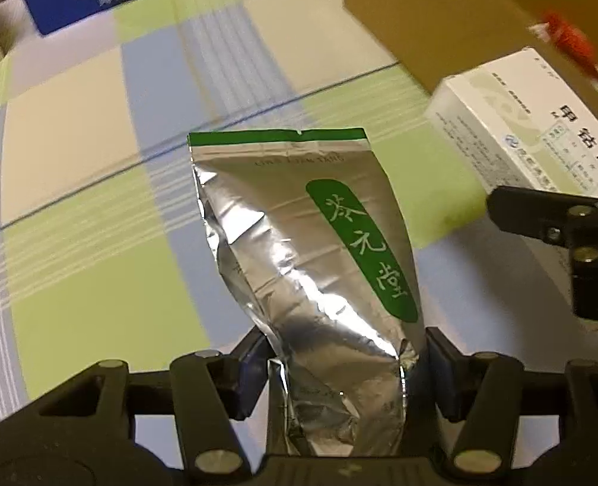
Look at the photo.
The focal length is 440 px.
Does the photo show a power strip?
No
